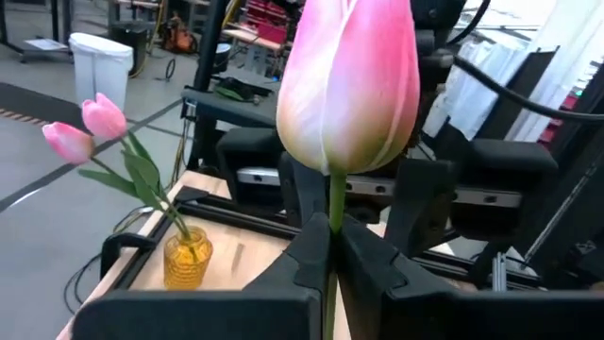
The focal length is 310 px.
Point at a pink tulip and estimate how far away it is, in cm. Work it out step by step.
Location: (349, 94)
Edges: (281, 87), (418, 87)
Size in pixels = 418 - 281 = 137 px
Actual size ≈ 3.7 cm
Depth = focal length · actual size / size in pixels = 310 · 3.7 / 137 = 8.4 cm
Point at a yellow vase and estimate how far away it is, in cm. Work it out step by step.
Location: (187, 253)
Edges: (164, 258), (209, 258)
Size in pixels = 209 - 164 = 45 px
Actual size ≈ 6.7 cm
Depth = focal length · actual size / size in pixels = 310 · 6.7 / 45 = 46.2 cm
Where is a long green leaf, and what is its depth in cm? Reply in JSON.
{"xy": [116, 182], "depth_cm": 35.3}
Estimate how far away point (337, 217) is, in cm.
9.4
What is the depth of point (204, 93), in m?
0.979
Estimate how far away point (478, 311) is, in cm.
3.5
